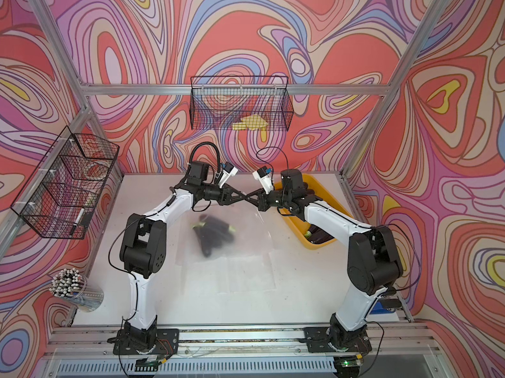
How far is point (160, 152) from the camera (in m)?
1.16
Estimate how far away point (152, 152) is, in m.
1.17
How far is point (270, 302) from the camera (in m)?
0.83
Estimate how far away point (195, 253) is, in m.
0.93
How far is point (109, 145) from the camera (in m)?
0.86
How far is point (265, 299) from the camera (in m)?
0.83
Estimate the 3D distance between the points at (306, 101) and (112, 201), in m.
1.01
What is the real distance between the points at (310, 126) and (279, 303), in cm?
76.5
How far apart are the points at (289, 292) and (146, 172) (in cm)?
90.2
